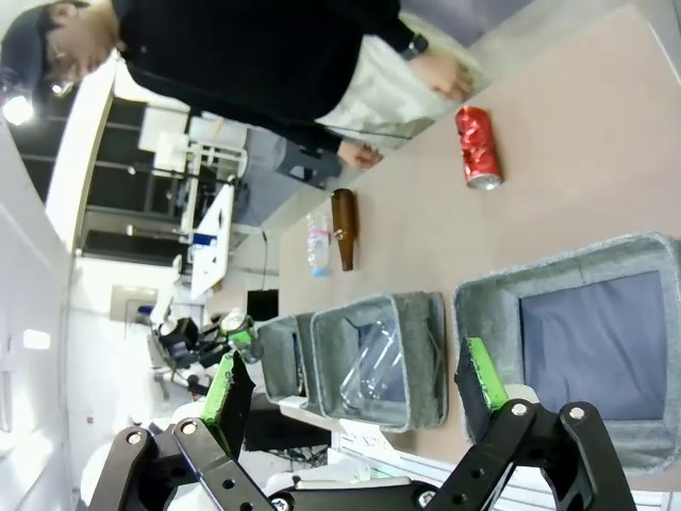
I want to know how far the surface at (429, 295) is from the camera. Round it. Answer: 0.6 m
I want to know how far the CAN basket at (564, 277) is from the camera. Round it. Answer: 0.4 m
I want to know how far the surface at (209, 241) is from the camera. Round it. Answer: 2.2 m
